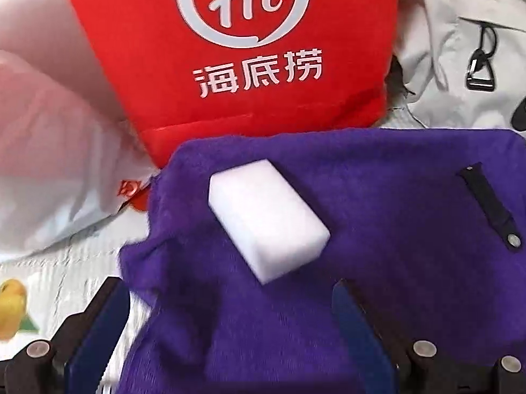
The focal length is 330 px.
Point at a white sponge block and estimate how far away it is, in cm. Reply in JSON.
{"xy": [268, 218], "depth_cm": 21.7}
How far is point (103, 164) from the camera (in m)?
0.27
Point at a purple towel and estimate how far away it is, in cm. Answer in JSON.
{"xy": [397, 252], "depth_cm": 22.2}
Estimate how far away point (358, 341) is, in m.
0.09
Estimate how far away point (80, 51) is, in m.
0.29
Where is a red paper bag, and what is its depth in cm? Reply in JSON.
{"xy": [236, 1], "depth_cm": 18.6}
